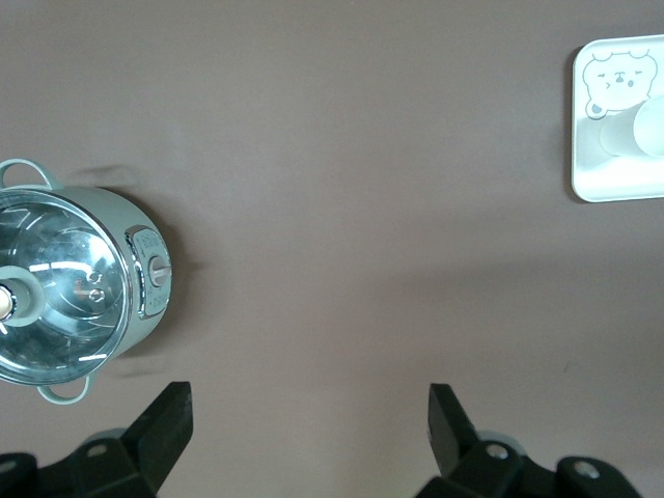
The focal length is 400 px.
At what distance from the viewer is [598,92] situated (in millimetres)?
566

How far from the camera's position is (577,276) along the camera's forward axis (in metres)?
0.605

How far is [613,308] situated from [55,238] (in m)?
0.817

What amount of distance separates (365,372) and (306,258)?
202 mm

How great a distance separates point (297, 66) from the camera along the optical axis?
0.567 meters

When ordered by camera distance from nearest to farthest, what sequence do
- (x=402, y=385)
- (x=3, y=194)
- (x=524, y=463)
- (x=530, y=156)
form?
(x=524, y=463) < (x=3, y=194) < (x=530, y=156) < (x=402, y=385)

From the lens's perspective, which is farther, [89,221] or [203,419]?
[203,419]

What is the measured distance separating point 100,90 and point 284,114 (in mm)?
268

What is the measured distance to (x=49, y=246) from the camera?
54.2cm

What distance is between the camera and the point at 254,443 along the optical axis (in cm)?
64.9

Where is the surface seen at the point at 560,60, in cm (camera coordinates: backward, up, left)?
(-56.3, 27.2, -31.8)

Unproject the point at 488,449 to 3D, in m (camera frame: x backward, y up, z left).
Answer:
(-0.107, -0.052, -0.041)

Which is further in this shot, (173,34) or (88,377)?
(173,34)

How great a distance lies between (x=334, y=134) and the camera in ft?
1.902

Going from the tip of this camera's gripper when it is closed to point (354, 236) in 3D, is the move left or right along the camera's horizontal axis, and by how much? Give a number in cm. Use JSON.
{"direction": "right", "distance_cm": 3.9}

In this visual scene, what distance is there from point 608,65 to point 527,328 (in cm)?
39.3

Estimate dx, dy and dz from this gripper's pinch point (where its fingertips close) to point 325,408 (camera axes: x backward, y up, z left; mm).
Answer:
(-475, -184, 6)

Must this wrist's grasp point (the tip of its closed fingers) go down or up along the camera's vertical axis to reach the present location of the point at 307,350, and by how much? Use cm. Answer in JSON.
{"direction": "down", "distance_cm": 8.8}

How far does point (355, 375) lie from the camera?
63.1 cm

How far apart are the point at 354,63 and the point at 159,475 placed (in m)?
0.561

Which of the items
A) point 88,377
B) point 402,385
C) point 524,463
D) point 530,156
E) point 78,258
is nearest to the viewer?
point 524,463

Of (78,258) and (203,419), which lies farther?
(203,419)

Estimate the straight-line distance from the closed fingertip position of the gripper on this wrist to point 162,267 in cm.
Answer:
43.5

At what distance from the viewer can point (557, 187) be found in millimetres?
587

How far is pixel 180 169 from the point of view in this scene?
23.19 inches

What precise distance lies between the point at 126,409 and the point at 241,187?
1.329 ft

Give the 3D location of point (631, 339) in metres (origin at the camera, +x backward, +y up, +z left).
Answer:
(-0.618, -0.134, -0.459)
